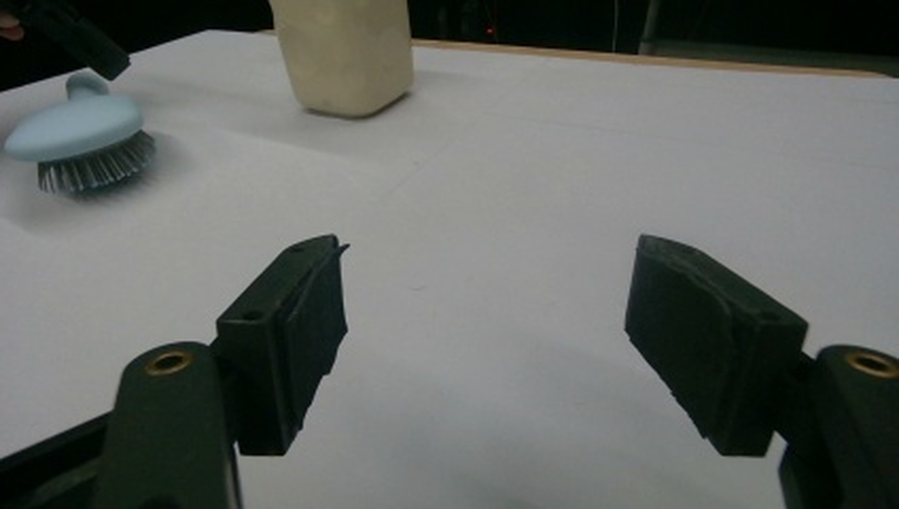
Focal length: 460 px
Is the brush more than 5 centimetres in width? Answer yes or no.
yes
